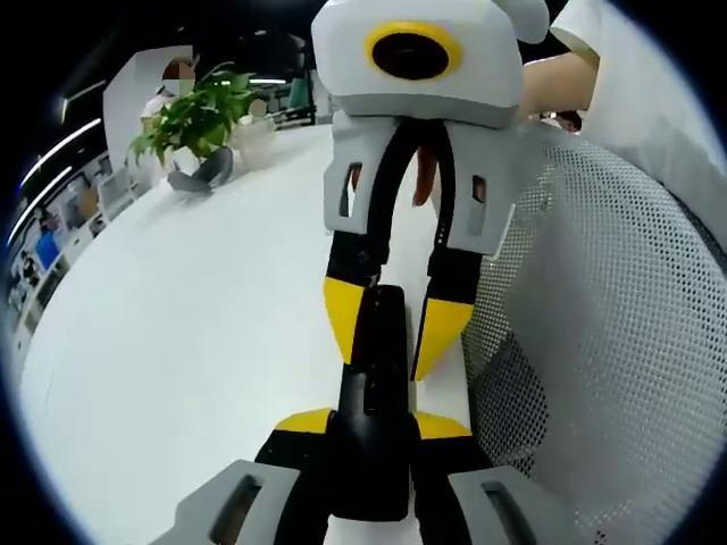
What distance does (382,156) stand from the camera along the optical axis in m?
0.099

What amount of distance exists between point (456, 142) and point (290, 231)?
0.756 feet

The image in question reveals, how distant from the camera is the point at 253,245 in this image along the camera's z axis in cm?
25.3

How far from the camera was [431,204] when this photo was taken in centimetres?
31.8

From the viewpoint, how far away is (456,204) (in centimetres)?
9.8

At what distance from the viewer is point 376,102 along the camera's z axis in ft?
0.262

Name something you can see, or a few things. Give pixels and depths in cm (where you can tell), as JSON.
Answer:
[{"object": "white table", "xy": [170, 340]}, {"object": "black remote control", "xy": [374, 410], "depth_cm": 11.6}]

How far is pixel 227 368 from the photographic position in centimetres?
14.8

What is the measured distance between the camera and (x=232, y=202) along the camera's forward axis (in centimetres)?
35.4

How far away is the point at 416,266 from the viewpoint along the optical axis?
224 millimetres

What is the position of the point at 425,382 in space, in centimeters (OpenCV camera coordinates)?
(3.2, 5.9, 14.7)

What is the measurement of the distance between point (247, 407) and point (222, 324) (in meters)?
0.081

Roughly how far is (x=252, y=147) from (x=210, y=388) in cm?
53.7

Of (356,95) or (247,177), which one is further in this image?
(247,177)

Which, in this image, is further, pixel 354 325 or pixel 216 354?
pixel 216 354

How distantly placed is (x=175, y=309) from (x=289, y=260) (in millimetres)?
137

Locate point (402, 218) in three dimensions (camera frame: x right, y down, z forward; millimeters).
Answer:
(33, -90, 288)

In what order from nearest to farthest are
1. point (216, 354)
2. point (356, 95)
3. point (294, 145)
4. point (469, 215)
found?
point (356, 95) → point (469, 215) → point (216, 354) → point (294, 145)
